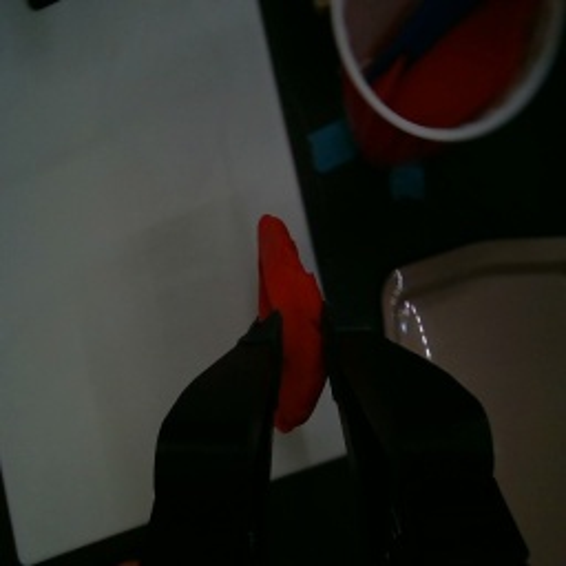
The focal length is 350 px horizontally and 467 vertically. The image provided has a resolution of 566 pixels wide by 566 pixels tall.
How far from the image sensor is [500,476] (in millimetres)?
229

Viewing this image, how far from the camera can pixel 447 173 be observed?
243 mm

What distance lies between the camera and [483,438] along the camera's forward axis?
71 millimetres

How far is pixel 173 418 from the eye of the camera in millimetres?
74

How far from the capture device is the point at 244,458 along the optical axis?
7.0cm

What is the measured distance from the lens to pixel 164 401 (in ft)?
0.823

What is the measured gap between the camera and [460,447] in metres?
0.070
